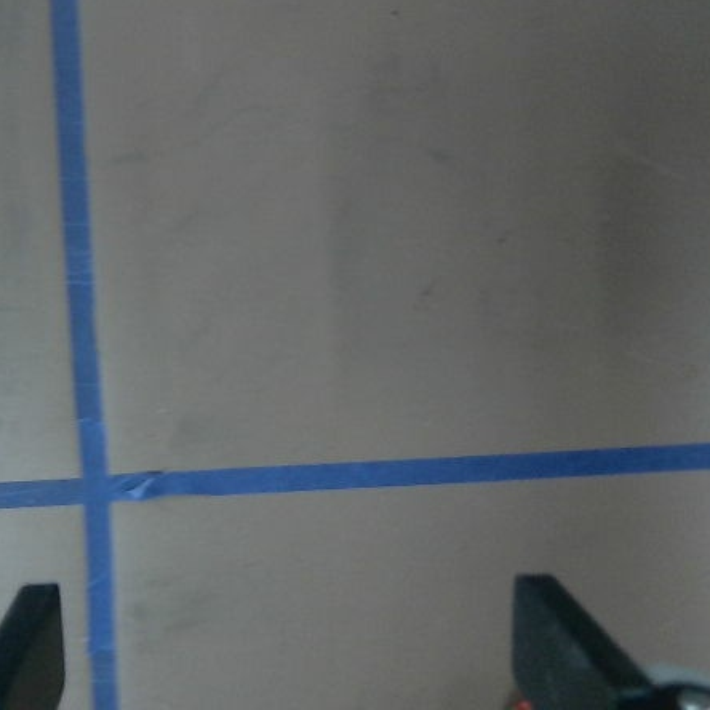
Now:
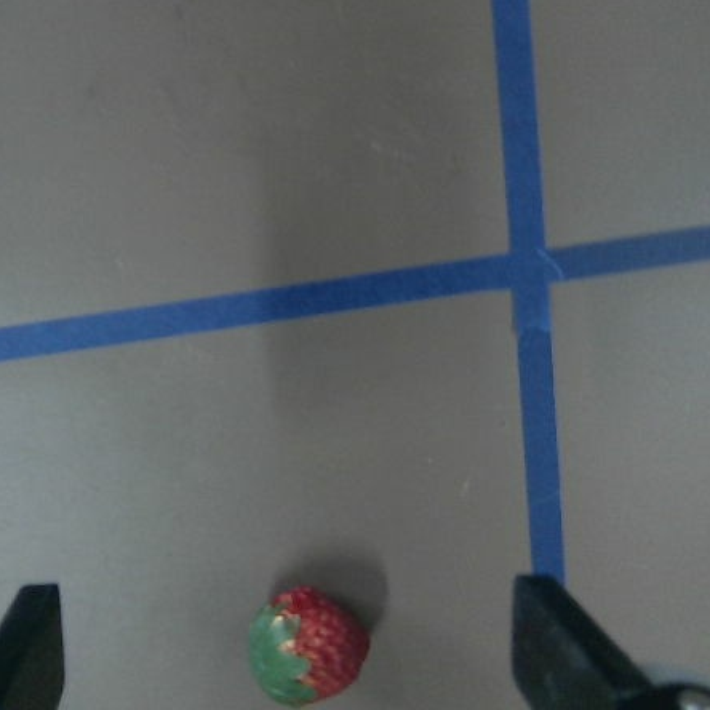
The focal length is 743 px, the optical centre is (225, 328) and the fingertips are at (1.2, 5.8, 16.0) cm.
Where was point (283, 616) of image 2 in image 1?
out of view
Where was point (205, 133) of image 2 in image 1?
[508, 330]
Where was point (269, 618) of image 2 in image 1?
out of view
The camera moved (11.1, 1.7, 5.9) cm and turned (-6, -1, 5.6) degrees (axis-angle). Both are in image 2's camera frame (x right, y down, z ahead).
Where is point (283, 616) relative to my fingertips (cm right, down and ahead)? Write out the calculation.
Same point in image 1: out of view, so can't triangulate
Estimated depth: about 21.5 cm
Right of the camera = (x - centre x) * depth / focal length = (283 - 225) * 21.5 / 743 = 1.7 cm
Down from the camera = (y - centre y) * depth / focal length = (616 - 328) * 21.5 / 743 = 8.3 cm
Offset = (right, down, depth) - fingertips = (1.7, 8.3, 21.5) - (1.2, 5.8, 16.0) = (0.5, 2.5, 5.5) cm
If I closed now, would that point be between the fingertips? no
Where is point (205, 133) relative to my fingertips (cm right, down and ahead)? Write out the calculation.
Same point in image 1: (508, 330)
Lens distortion: small
Corrected for the turn = (508, 330) rotated by (6, 1, -5.6) degrees = (520, 223)
Shift in x = 520 - 205 = 315 px
Pixels from centre = 520 - 225 = 295 px
Depth = (focal length * move right - pixels from centre * move ahead) / shift = (743 * 11.1 - 295 * 5.9) / 315 = (8247.3 - 1740.5) / 315 = 6506.8 / 315 = 20.7 cm
Right of the camera = (x - centre x) * depth / focal length = (205 - 225) * 20.7 / 743 = -0.6 cm
Down from the camera = (y - centre y) * depth / focal length = (133 - 328) * 20.7 / 743 = -5.4 cm
Offset = (right, down, depth) - fingertips = (-0.6, -5.4, 20.7) - (1.2, 5.8, 16.0) = (-1.8, -11.2, 4.7) cm
If I closed now, would that point be between the fingertips? no
